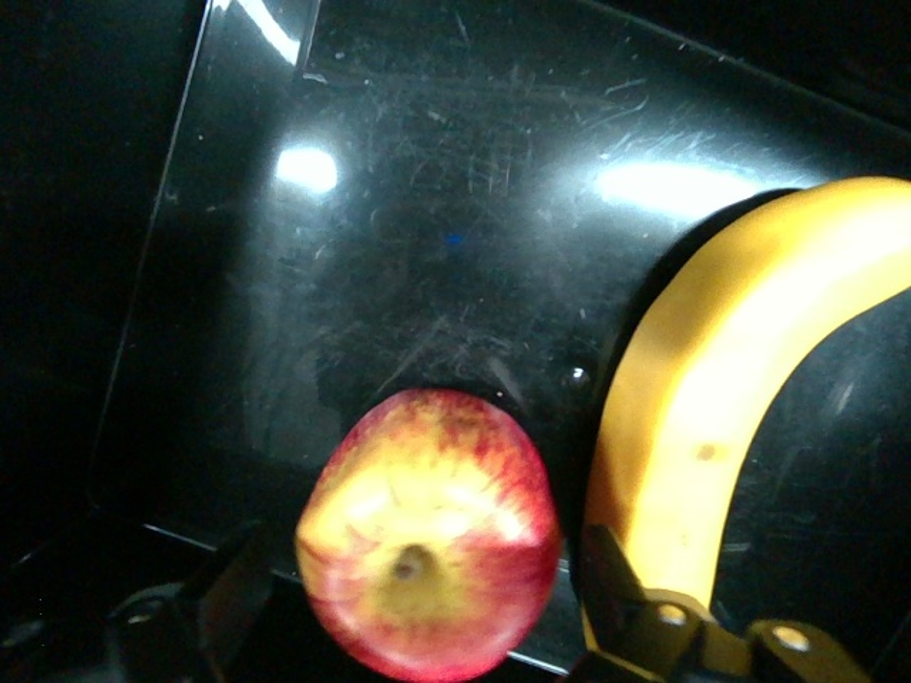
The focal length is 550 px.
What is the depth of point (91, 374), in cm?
18.0
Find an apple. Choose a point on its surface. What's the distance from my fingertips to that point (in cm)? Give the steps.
Where the fingertips would meet: pixel (425, 556), depth ≈ 16.4 cm
Apple: pixel (426, 535), depth ≈ 13.1 cm
Forward = object depth − fingertip depth = 13.1 − 16.4 = -3.3 cm
Right of the fingertips ≈ 0.2 cm
Down from the fingertips ≈ -1.7 cm
Distance = √(forward² + right² + down²) = √((-3.3)² + 0.2² + (-1.7)²) = 3.7 cm
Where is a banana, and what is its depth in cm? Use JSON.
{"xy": [712, 414], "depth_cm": 14.5}
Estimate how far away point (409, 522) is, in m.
0.131
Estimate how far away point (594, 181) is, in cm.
17.3
